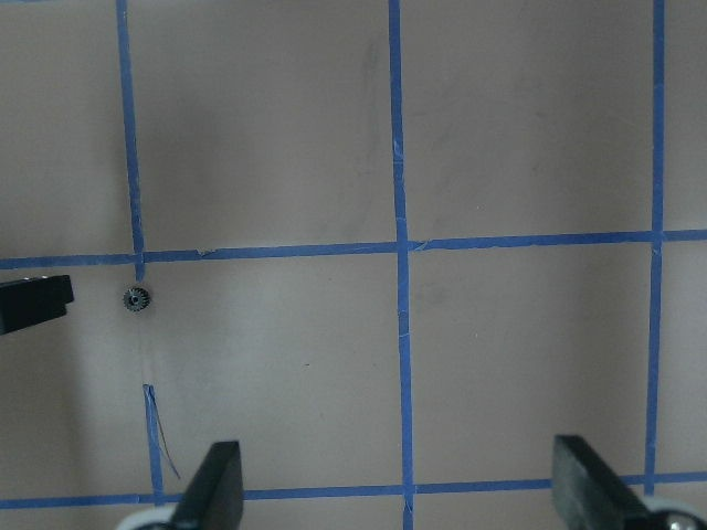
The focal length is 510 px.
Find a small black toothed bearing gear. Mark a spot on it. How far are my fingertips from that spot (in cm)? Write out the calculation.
Where the fingertips would meet: pixel (393, 451), depth: about 16.0 cm
Small black toothed bearing gear: pixel (136, 298), depth: about 48.3 cm
Forward = object depth - fingertip depth = 48.3 - 16.0 = 32.3 cm
Right of the fingertips: about -21.8 cm
Down from the fingertips: about -2.8 cm
Total distance = sqrt(forward^2 + right^2 + down^2) = sqrt(32.3^2 + (-21.8)^2 + (-2.8)^2) = 39.1 cm
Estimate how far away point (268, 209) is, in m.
0.476
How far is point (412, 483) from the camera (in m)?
0.508
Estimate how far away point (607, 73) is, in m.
0.464
